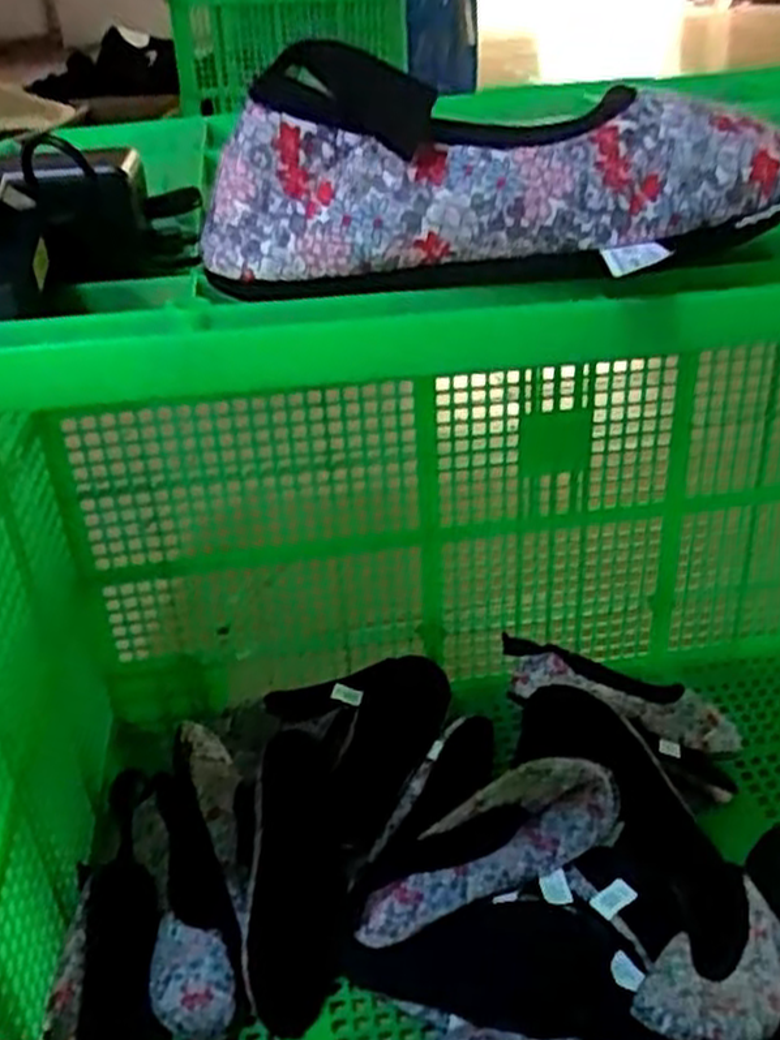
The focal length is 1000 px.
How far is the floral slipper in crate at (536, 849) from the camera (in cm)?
78.9
